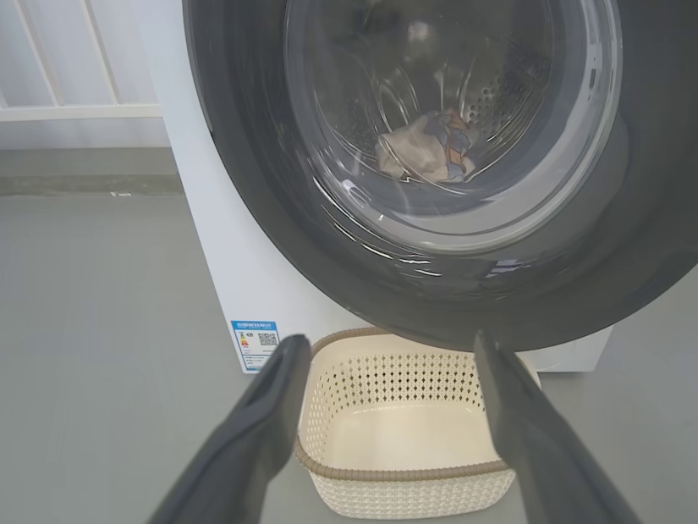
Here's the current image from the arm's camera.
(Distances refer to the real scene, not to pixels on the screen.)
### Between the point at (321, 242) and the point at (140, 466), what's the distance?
0.392 m.

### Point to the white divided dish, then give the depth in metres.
I can't find the white divided dish in this picture.

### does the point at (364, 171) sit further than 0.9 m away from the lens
No.

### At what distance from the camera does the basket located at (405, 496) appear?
0.398 m.

